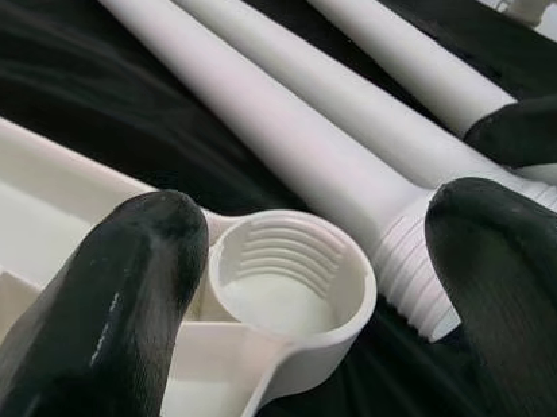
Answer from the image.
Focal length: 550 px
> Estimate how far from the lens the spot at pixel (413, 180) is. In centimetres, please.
That's 25.8 cm.
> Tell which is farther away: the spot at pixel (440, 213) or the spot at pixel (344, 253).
I think the spot at pixel (344, 253).
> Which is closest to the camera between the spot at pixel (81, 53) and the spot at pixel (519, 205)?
Looks like the spot at pixel (519, 205).
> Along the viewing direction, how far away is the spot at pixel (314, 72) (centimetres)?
The depth is 29.5 cm.
